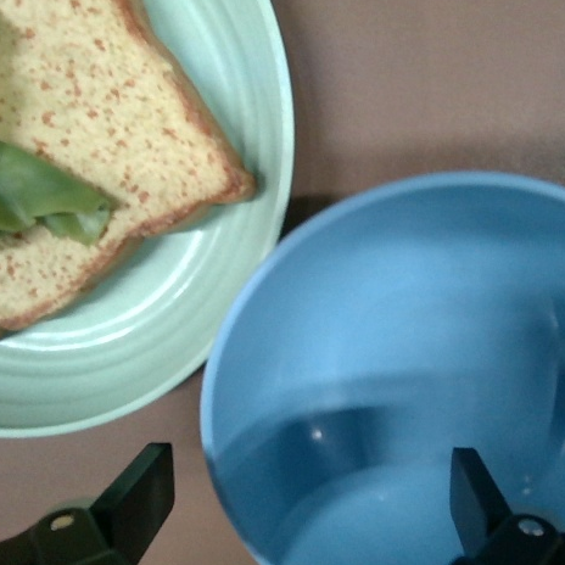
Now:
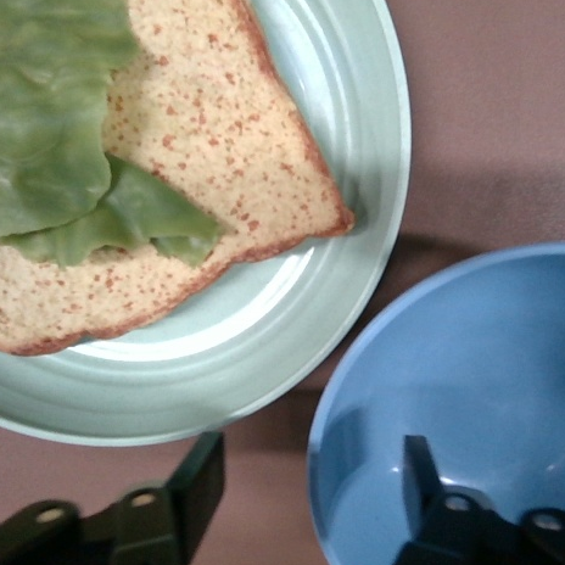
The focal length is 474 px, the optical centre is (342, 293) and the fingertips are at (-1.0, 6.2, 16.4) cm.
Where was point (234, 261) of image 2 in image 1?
[129, 236]
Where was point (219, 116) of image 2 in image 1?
[94, 85]
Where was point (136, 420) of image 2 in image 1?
[63, 408]
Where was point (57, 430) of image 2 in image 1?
out of view
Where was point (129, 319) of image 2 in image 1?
[36, 306]
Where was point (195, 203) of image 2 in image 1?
[82, 180]
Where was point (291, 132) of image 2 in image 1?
[168, 94]
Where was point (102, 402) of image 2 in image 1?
[31, 393]
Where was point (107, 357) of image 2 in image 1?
[33, 348]
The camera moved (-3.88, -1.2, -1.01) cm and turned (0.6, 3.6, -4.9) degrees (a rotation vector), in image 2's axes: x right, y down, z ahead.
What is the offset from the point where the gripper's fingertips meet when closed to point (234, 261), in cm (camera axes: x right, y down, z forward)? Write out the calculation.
In image 1: (129, 236)
Lens distortion: small
With the camera's turn undone = (129, 236) rotated by (-0.6, -3.6, 4.9) degrees = (98, 220)
Parallax in x = 98 - 234 = -136 px
Pixels from centre = 98 - 342 = -244 px
Depth = (focal length × move right - pixels from centre × move ahead) / parallax = (474 × (-3.88) - (-244) × (-1.01)) / (-136) = (-1839.12 - 246.44) / (-136) = -2085.56 / (-136) = 15.3 cm
Right of the camera = (x - centre x) × depth / focal length = (234 - 342) × 15.3 / 474 = -3.5 cm
Down from the camera = (y - centre y) × depth / focal length = (261 - 293) × 15.3 / 474 = -1.0 cm
Offset = (right, down, depth) - fingertips = (-3.5, -1.0, 15.3) - (-1.0, 6.2, 16.4) = (-2.5, -7.2, -1.1) cm
Between the fingers? no
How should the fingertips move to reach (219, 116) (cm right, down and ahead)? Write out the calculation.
In image 1: (94, 85)
Lens distortion: small
With the camera's turn undone = (94, 85) rotated by (-0.6, -3.6, 4.9) degrees = (75, 62)
Parallax in x = 75 - 219 = -144 px
Pixels from centre = 75 - 342 = -267 px
Depth = (focal length × move right - pixels from centre × move ahead) / parallax = (474 × (-3.88) - (-267) × (-1.01)) / (-144) = (-1839.12 - 269.67) / (-144) = -2108.79 / (-144) = 14.6 cm
Right of the camera = (x - centre x) × depth / focal length = (219 - 342) × 14.6 / 474 = -3.8 cm
Down from the camera = (y - centre y) × depth / focal length = (116 - 293) × 14.6 / 474 = -5.5 cm
Offset = (right, down, depth) - fingertips = (-3.8, -5.5, 14.6) - (-1.0, 6.2, 16.4) = (-2.8, -11.7, -1.8) cm
Between the fingers? no
